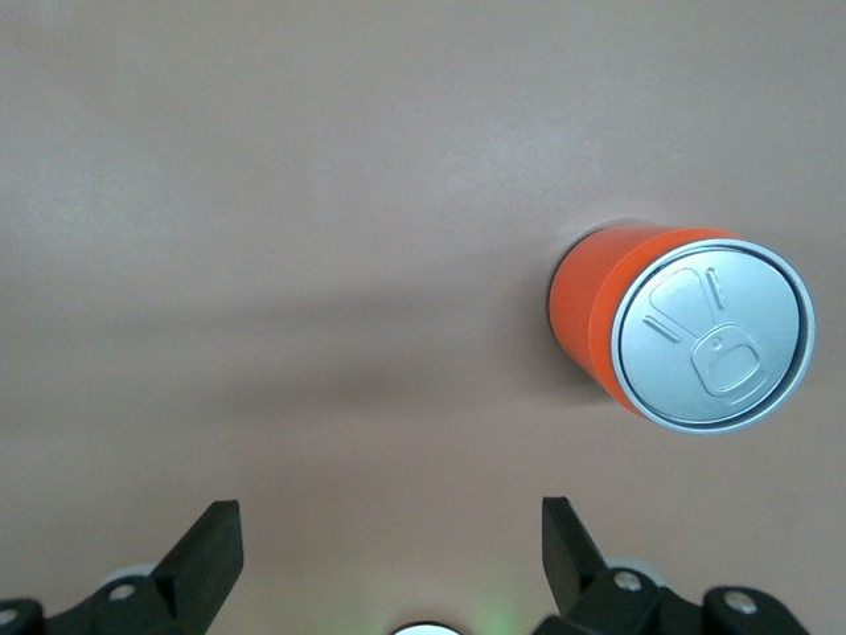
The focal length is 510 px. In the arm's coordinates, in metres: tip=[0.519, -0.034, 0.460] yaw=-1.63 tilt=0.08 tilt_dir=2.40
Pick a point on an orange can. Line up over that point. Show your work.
Orange can: pixel (689, 320)
Going straight down, the gripper lands at: (433, 299)
Offset right in the image ≈ 0.213 m
Offset up in the image ≈ 0.010 m (measured in the arm's xy plane; from this camera angle, the point appears below the landing spot)
Image right, in the arm's axes = (cos(yaw), sin(yaw)) = (cos(-1.63), sin(-1.63)) = (-0.059, -0.998)
Image up, in the arm's axes = (-sin(yaw), cos(yaw)) = (0.998, -0.059)
Move = offset right * image right + offset up * image up = 0.213 * (-0.059, -0.998) + 0.010 * (0.998, -0.059) = (-0.003, -0.213) m
Target = tip + move = (0.519, -0.034) + (-0.003, -0.213) = (0.516, -0.247) m
Distance to move = sqrt((-0.003)^2 + (-0.213)^2) = 0.213 m
Lined up before the move (within 0.02 m)? 0.213 >= 0.02, so no
